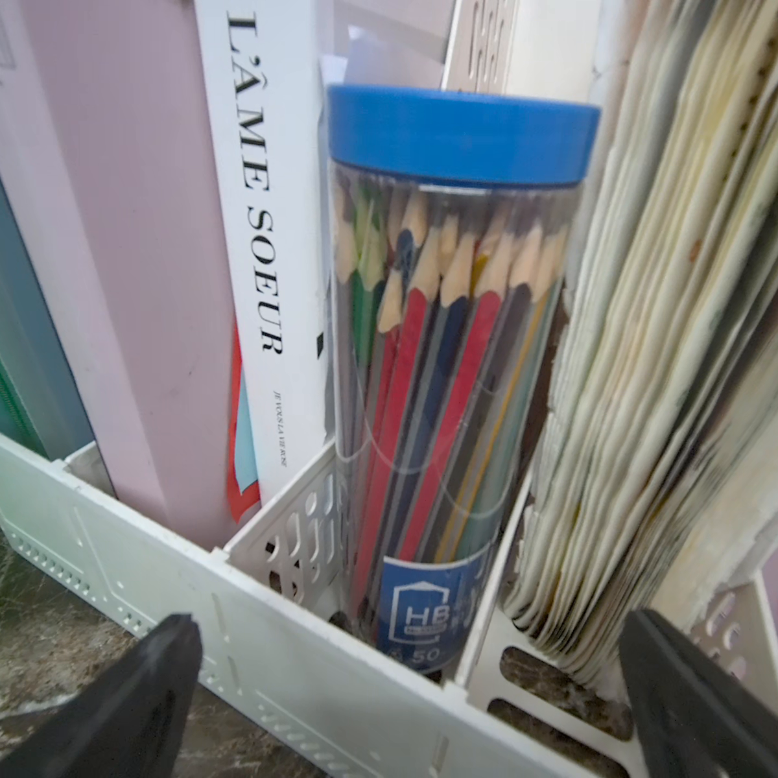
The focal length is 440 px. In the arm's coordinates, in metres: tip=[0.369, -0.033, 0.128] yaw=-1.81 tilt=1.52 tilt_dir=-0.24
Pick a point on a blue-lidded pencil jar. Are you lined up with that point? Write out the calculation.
Blue-lidded pencil jar: at (459, 171)
Going straight down, the gripper lands at: (401, 710)
Offset right in the image: about 0.006 m
Offset up in the image: about 0.040 m
Image right, in the arm's axes = (cos(yaw), sin(yaw)) = (cos(-1.81), sin(-1.81)) = (-0.237, -0.972)
Image up, in the arm's axes = (-sin(yaw), cos(yaw)) = (0.972, -0.237)
Move = offset right * image right + offset up * image up = 0.006 * (-0.237, -0.972) + 0.040 * (0.972, -0.237) = (0.037, -0.015) m
New position = tip + move = (0.369, -0.033) + (0.037, -0.015) = (0.406, -0.048) m
Distance to move = sqrt(0.037^2 + (-0.015)^2) = 0.040 m
Lined up (within 0.02 m)? 0.040 >= 0.02, so no
